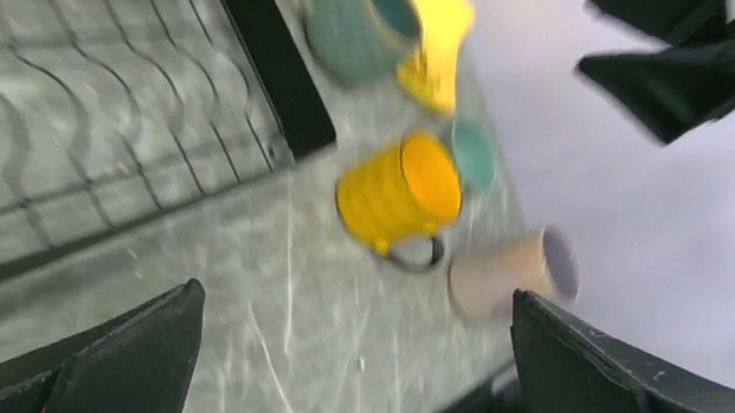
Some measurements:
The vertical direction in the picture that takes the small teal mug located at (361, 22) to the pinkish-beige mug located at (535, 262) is down.
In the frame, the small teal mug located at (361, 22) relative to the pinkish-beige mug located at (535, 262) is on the left.
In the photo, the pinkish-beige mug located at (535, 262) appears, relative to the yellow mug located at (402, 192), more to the right.
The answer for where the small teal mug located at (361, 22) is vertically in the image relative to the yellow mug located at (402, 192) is up.
